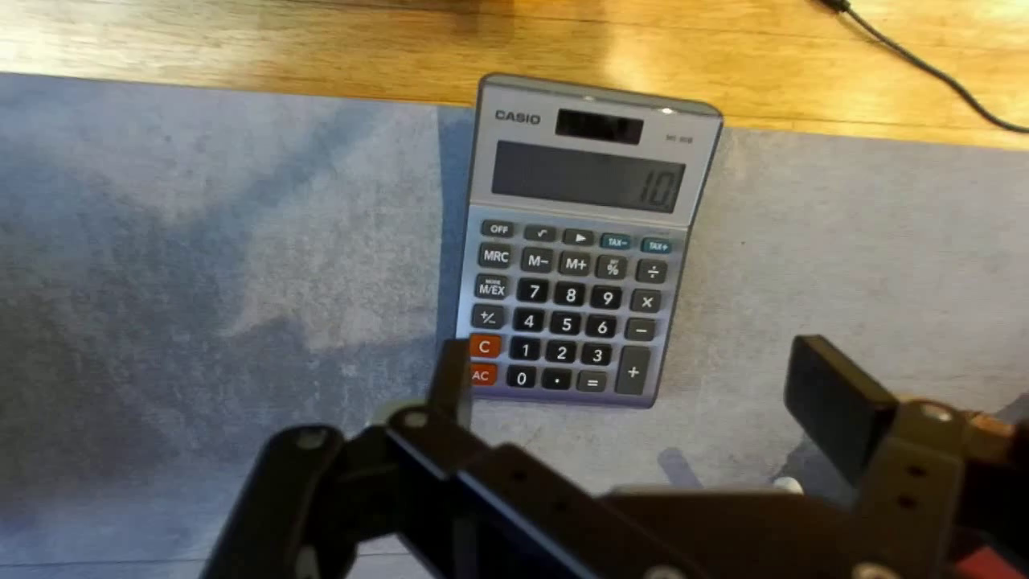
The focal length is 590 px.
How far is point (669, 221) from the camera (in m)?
0.264
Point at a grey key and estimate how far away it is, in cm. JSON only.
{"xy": [633, 364], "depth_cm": 28.1}
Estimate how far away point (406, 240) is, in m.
0.268
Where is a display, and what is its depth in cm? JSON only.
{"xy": [541, 171], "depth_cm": 25.0}
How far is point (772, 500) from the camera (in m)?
0.094
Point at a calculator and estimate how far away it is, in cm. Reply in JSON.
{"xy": [591, 155], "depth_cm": 24.8}
